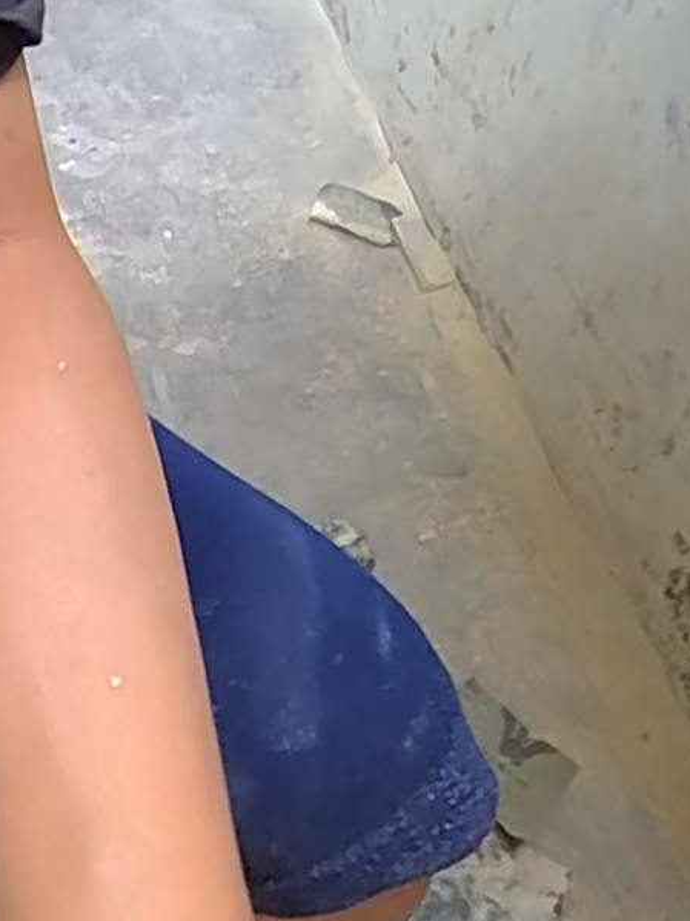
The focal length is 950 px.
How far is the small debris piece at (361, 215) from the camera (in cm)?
126.0
